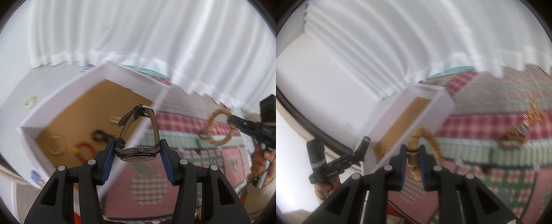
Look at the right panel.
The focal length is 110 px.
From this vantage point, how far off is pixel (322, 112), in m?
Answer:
0.795 m.
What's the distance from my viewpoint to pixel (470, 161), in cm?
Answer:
Around 23.9 cm.
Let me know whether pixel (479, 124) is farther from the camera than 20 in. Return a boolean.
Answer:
False
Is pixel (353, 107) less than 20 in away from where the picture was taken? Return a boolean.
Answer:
False
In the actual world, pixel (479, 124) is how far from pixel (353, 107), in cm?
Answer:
That's roughly 114.4 cm.
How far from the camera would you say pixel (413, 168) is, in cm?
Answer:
The depth is 11.7 cm.
